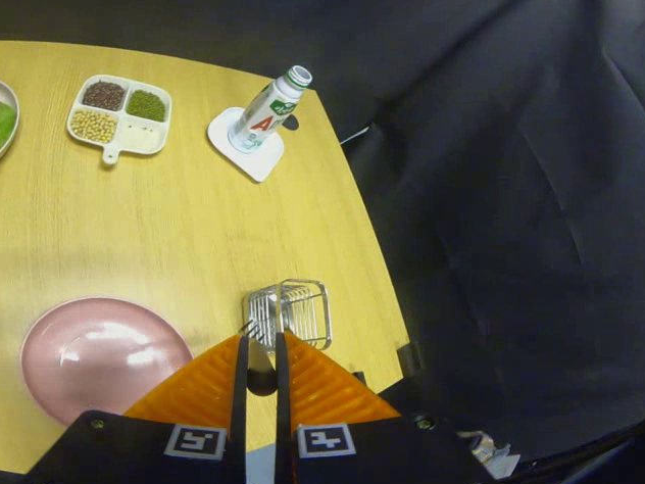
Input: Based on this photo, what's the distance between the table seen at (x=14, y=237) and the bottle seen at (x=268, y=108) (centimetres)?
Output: 42.6 cm
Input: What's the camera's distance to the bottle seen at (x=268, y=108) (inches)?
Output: 19.0 in
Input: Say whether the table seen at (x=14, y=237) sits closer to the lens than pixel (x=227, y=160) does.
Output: yes
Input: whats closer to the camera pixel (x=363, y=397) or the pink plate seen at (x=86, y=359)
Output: pixel (x=363, y=397)
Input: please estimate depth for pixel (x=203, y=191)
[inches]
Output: 18.9 in
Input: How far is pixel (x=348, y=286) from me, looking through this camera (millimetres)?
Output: 616 mm
